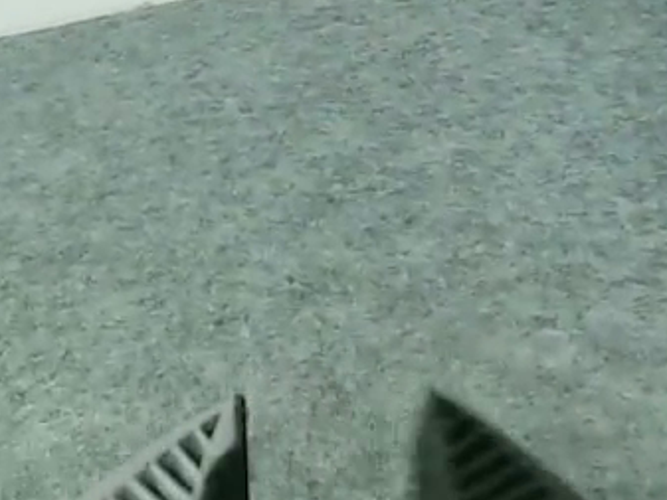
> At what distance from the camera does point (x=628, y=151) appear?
About 34.8 centimeters
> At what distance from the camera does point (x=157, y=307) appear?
About 31.4 centimeters
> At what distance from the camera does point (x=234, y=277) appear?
About 32.1 centimeters
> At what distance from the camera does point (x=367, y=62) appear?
About 41.1 centimeters
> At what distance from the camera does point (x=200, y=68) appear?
About 42.0 centimeters
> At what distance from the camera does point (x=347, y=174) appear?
About 35.5 centimeters
